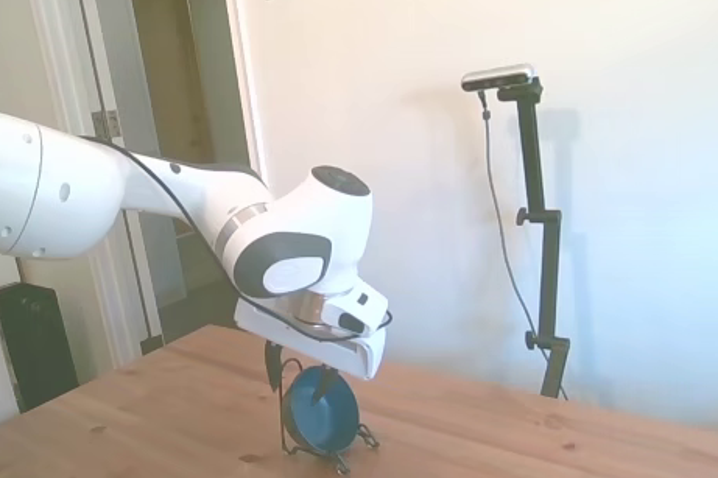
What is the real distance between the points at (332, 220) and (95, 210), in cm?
25.1
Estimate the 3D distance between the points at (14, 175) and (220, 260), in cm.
24.6
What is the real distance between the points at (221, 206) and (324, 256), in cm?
12.3
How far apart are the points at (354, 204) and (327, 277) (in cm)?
9.4
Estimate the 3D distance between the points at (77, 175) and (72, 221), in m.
0.04
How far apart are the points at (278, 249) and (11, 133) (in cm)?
26.3
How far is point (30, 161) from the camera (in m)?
0.46
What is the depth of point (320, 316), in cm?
72.2
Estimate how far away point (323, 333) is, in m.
0.77
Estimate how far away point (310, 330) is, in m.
0.77
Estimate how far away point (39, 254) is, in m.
0.49
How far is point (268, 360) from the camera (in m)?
0.83
